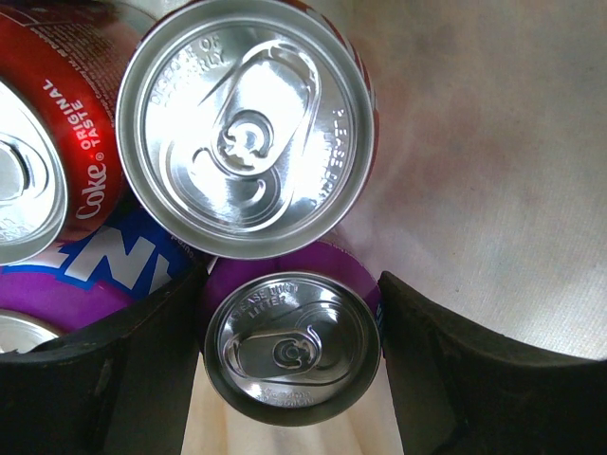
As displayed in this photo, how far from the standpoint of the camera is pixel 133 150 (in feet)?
0.283

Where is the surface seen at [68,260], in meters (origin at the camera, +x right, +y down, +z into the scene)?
(-0.067, 0.009, 0.108)

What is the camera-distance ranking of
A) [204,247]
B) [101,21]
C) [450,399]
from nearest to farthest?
[450,399], [204,247], [101,21]

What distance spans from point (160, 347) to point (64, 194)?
44 mm

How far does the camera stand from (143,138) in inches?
3.37

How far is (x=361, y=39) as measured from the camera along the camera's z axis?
13.3 centimetres

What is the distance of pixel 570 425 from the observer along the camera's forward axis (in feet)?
0.149

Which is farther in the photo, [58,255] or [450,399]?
[58,255]

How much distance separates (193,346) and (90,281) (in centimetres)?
3.7

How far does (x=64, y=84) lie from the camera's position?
8.8 cm

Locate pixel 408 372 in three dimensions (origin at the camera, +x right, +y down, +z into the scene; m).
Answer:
(0.030, 0.038, 0.099)

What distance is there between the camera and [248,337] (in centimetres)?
10.8

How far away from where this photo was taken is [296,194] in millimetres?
92

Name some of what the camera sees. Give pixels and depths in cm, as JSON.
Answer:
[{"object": "purple drink can", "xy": [294, 352], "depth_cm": 10.9}, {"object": "red cola can", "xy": [84, 162], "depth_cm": 9.2}]

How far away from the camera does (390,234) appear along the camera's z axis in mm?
162

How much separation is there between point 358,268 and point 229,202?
0.154 feet

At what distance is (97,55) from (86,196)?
4.0cm

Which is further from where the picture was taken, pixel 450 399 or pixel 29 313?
pixel 29 313
